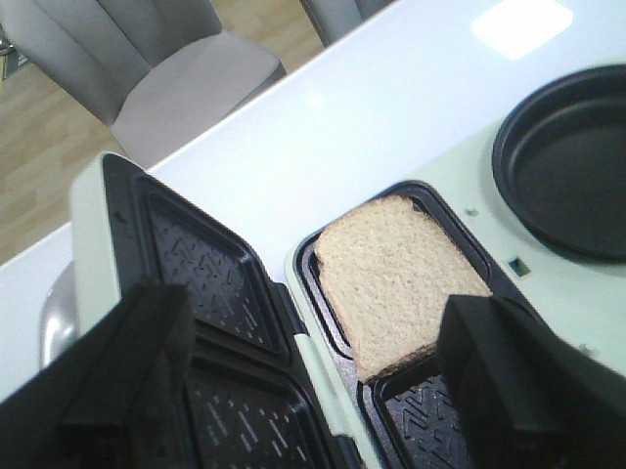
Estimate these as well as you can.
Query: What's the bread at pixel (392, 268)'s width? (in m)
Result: approx. 0.102 metres
